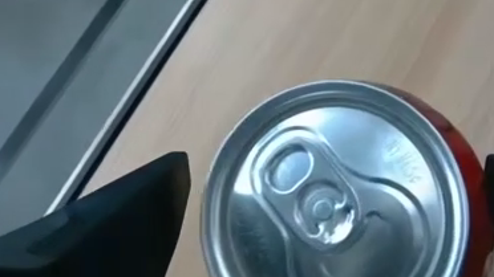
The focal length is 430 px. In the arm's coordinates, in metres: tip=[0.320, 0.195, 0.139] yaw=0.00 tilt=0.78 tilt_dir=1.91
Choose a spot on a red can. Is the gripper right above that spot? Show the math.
Red can: pixel (333, 212)
Going straight down, the gripper lands at: (338, 171)
Gap right in the picture ≈ 0.005 m
Gap up in the picture ≈ -0.013 m
Picture right, in the arm's axes = (cos(yaw), sin(yaw)) = (cos(0.00), sin(0.00)) = (1.000, 0.000)
Picture up, in the arm's axes = (-sin(yaw), cos(yaw)) = (0.000, 1.000)
Move = gap right × picture right + gap up × picture up = 0.005 × (1.000, 0.000) + (-0.013) × (0.000, 1.000) = (0.005, -0.013) m
New position = tip + move = (0.320, 0.195) + (0.005, -0.013) = (0.325, 0.182) m
Length of the move = √(0.005² + (-0.013)²) = 0.014 m
Lined up (within 0.02 m)? 0.014 < 0.02, so yes
